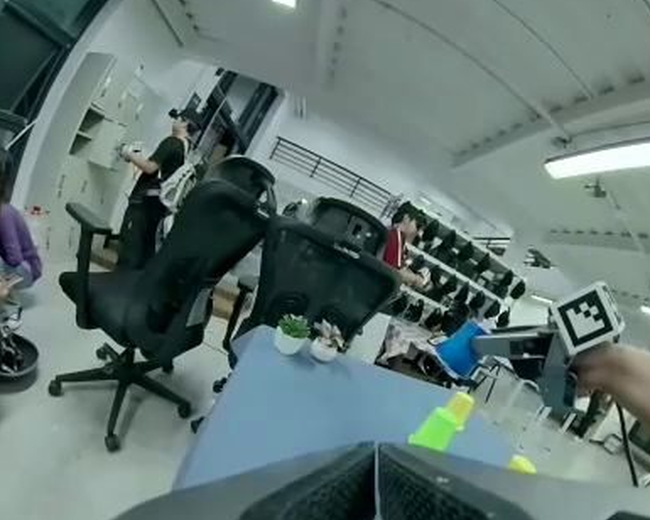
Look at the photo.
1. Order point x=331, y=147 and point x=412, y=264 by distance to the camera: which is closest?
point x=412, y=264
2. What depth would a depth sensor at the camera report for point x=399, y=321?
2.46 meters
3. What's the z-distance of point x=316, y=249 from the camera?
0.90 meters
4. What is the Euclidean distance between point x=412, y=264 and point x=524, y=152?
1.68 meters
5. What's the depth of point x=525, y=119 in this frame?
1.84 meters
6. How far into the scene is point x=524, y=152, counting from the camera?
2.14 meters
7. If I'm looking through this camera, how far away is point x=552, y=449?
1.89 meters
